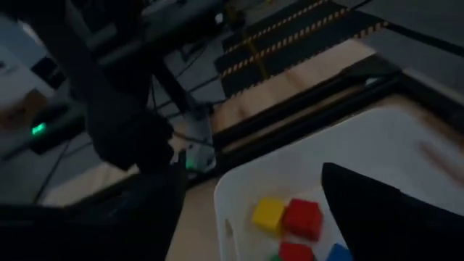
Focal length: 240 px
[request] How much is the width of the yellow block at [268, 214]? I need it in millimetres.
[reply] 31 millimetres.
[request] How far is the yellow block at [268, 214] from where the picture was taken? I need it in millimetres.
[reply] 250 millimetres.
